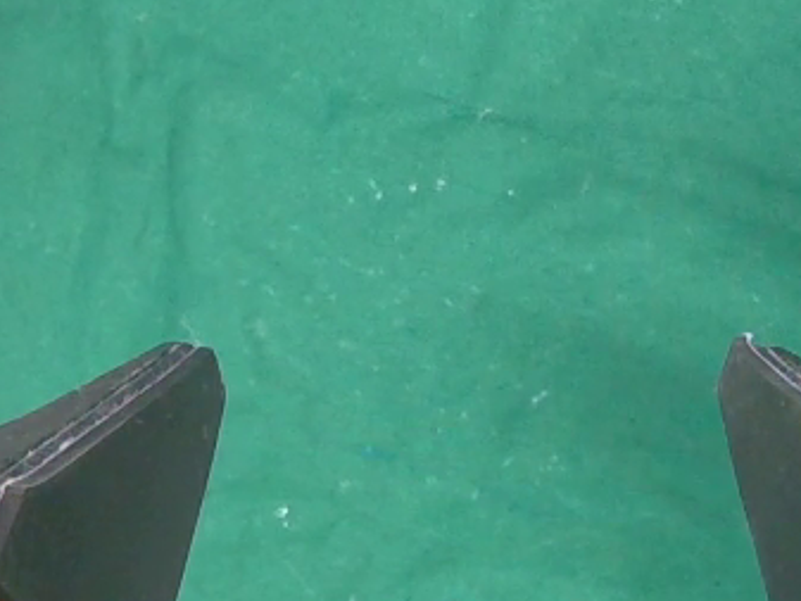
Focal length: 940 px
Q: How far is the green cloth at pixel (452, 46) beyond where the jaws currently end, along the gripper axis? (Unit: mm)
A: 133 millimetres.
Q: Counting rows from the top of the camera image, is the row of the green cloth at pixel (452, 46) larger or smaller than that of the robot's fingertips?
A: Smaller.
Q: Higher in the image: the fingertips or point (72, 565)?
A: The fingertips.
